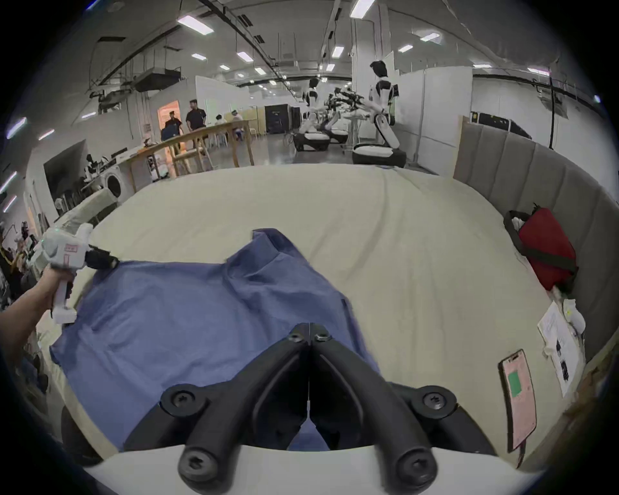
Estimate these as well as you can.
Can you tell how far point (376, 340) is from the camera? Answer: 200 mm
Can you tell how far point (175, 271) is from the camera? Answer: 273 mm
Can you tell how far point (236, 361) is from the camera? Answer: 169 mm
Can you tell how far point (191, 333) is from the camera? Answer: 195 mm
Can you tell how far point (185, 316) is from the camera? Answer: 213 mm
Can you tell how far point (357, 321) is from the camera? Answer: 223 mm
